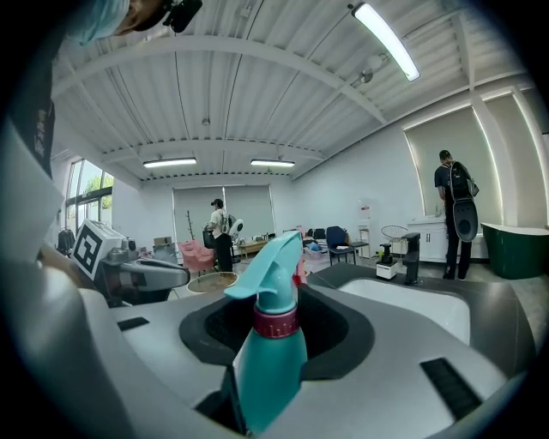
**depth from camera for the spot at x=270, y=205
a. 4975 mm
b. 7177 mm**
a.

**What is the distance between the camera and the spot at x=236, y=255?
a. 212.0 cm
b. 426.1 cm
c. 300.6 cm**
b.

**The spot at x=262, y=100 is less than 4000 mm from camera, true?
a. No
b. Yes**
b.

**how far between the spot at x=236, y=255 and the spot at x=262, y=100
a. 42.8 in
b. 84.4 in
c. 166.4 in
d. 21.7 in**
c.

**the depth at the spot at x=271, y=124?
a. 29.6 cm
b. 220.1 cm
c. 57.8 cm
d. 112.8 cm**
b.

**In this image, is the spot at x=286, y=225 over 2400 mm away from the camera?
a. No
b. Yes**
b.

